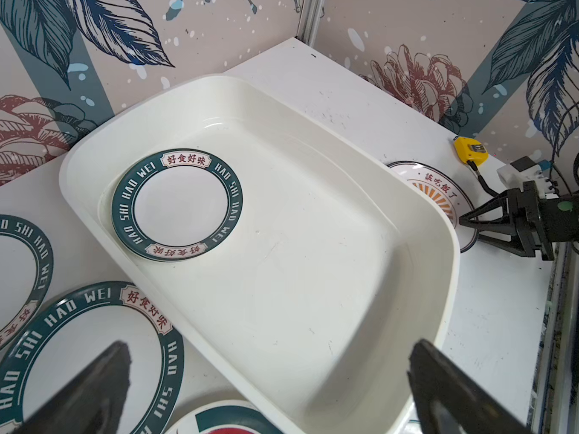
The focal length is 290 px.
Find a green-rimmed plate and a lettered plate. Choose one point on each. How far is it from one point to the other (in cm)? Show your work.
Green-rimmed plate: at (178, 195), depth ≈ 43.0 cm
Lettered plate: at (104, 313), depth ≈ 33.6 cm
Offset across the image ≈ 13.9 cm
Depth offset = 43.0 − 33.6 = 9.4 cm
Distance = √(offset across the image² + depth offset²) = √(13.9² + 9.4²) = 16.8 cm
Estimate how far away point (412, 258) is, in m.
0.425
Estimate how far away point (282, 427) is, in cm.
23.3
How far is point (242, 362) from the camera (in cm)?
33.0
